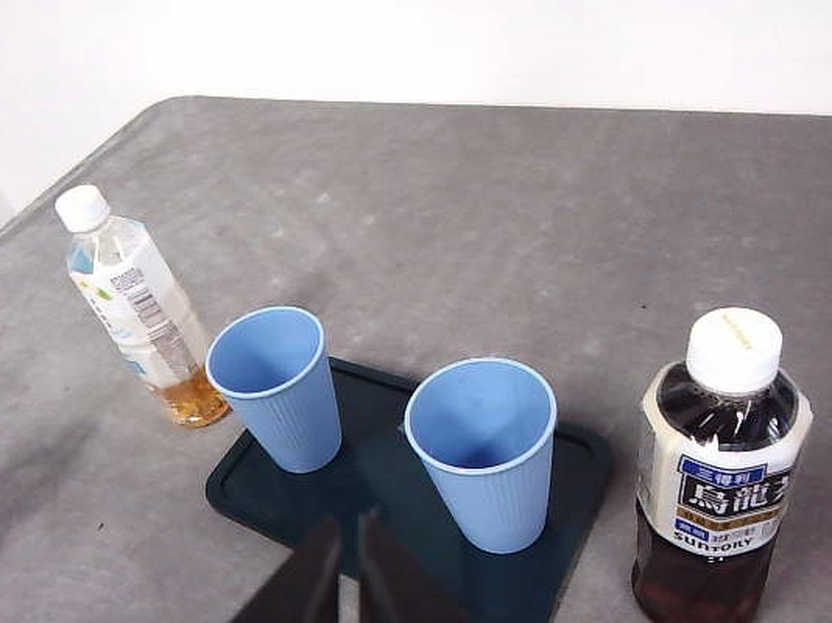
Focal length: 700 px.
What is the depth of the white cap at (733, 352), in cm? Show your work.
Real size ~ 3.1 cm
Endpoints: (728, 392), (739, 309)
Size in the image = sqrt((739 - 728)**2 + (392 - 309)**2) = 84 px
Depth = focal length * real size / size in the image = 700 * 3.1 / 84 = 25.8 cm
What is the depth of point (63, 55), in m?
1.113
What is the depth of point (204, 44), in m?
0.964
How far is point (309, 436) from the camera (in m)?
0.487
